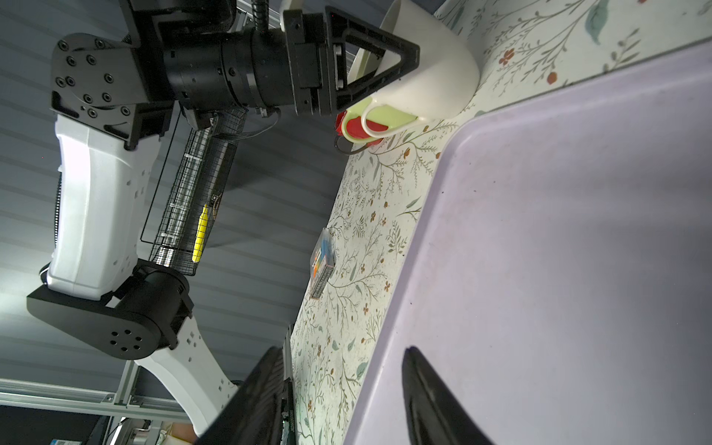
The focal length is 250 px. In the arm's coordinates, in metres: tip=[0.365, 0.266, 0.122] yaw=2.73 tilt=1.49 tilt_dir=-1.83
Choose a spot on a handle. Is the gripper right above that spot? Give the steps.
Handle: at (399, 128)
Spot straight below the gripper: (539, 406)
Error right in the picture ≈ 0.014 m (as if seen from straight overhead; perspective puts the point's pixel left of the landing spot)
Error up in the picture ≈ 0.328 m
Picture right, in the arm's axes = (cos(yaw), sin(yaw)) = (cos(2.73), sin(2.73)) = (-0.916, 0.400)
Picture up, in the arm's axes = (-sin(yaw), cos(yaw)) = (-0.400, -0.916)
Move = error right × picture right + error up × picture up = 0.014 × (-0.916, 0.400) + 0.328 × (-0.400, -0.916) = (-0.144, -0.295) m
New position = tip + move = (0.365, 0.266) + (-0.144, -0.295) = (0.221, -0.029) m
Distance to move = √((-0.144)² + (-0.295)²) = 0.328 m
Lined up (within 0.02 m)? 0.328 ≥ 0.02, so no
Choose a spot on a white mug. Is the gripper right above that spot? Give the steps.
White mug: at (434, 91)
Spot straight below the gripper: (539, 406)
Error right in the picture ≈ 0.079 m (as if seen from straight overhead; perspective puts the point's pixel left of the landing spot)
Error up in the picture ≈ 0.216 m
Picture right, in the arm's axes = (cos(yaw), sin(yaw)) = (cos(2.73), sin(2.73)) = (-0.916, 0.400)
Picture up, in the arm's axes = (-sin(yaw), cos(yaw)) = (-0.400, -0.916)
Move = error right × picture right + error up × picture up = 0.079 × (-0.916, 0.400) + 0.216 × (-0.400, -0.916) = (-0.159, -0.166) m
New position = tip + move = (0.365, 0.266) + (-0.159, -0.166) = (0.206, 0.100) m
Distance to move = √((-0.159)² + (-0.166)²) = 0.230 m
Lined up (within 0.02 m)? 0.230 ≥ 0.02, so no
